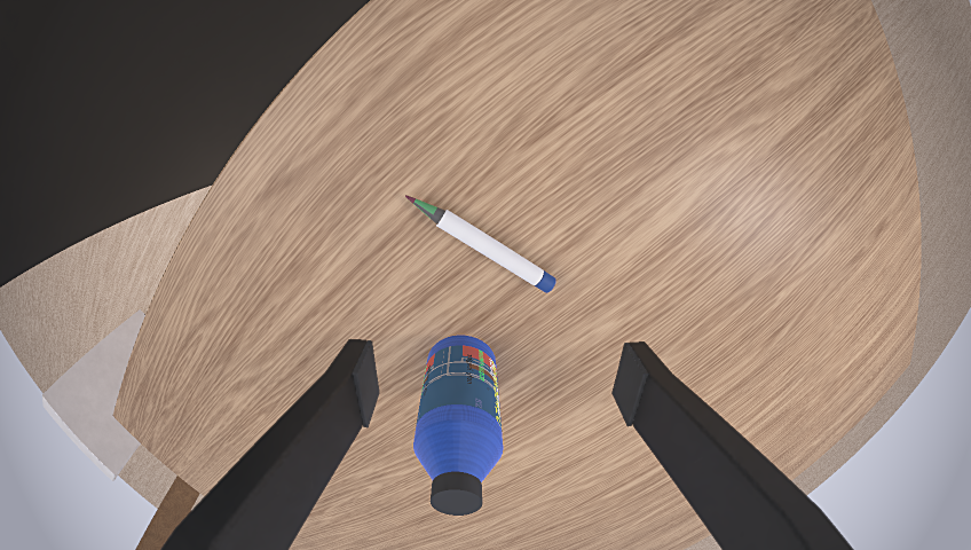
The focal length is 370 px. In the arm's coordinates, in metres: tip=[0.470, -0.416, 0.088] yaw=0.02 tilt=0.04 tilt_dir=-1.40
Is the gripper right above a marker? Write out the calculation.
Marker: pixel (487, 245)
Going straight down, the gripper lands at: (487, 246)
Offset right in the picture ≈ 0.000 m
Offset up in the picture ≈ 0.000 m
Picture right, in the arm's axes = (cos(yaw), sin(yaw)) = (cos(0.02), sin(0.02)) = (1.000, 0.020)
Picture up, in the arm's axes = (-sin(yaw), cos(yaw)) = (-0.020, 1.000)
Move = offset right × picture right + offset up × picture up = 0.000 × (1.000, 0.020) + 0.000 × (-0.020, 1.000) = (0.000, 0.000) m
New position = tip + move = (0.470, -0.416) + (0.000, 0.000) = (0.470, -0.416) m
Length of the move = √(0.000² + 0.000²) = 0.000 m
Lined up (within 0.02 m)? 0.000 < 0.02, so yes
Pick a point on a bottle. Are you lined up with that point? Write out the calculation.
Bottle: pixel (458, 423)
Going straight down, the gripper lands at: (487, 246)
Offset right in the picture ≈ -0.018 m
Offset up in the picture ≈ -0.082 m
Picture right, in the arm's axes = (cos(yaw), sin(yaw)) = (cos(0.02), sin(0.02)) = (1.000, 0.020)
Picture up, in the arm's axes = (-sin(yaw), cos(yaw)) = (-0.020, 1.000)
Move = offset right × picture right + offset up × picture up = -0.018 × (1.000, 0.020) + (-0.082) × (-0.020, 1.000) = (-0.016, -0.082) m
New position = tip + move = (0.470, -0.416) + (-0.016, -0.082) = (0.454, -0.498) m
Length of the move = √((-0.016)² + (-0.082)²) = 0.084 m
Lined up (within 0.02 m)? 0.084 ≥ 0.02, so no
